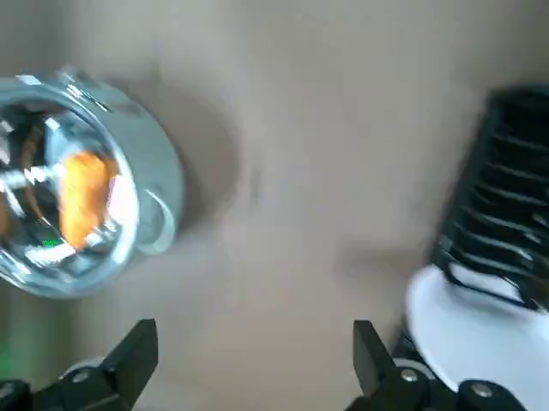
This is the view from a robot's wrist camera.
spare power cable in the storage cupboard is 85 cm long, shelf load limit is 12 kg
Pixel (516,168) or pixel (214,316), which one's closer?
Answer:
Pixel (516,168)
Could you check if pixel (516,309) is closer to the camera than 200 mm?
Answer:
No
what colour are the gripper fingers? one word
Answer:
Black
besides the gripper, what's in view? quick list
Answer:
pot, orange item inside it, white plate, black rack
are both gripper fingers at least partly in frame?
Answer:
Yes, both fingers are partly in frame.
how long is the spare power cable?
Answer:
85 cm
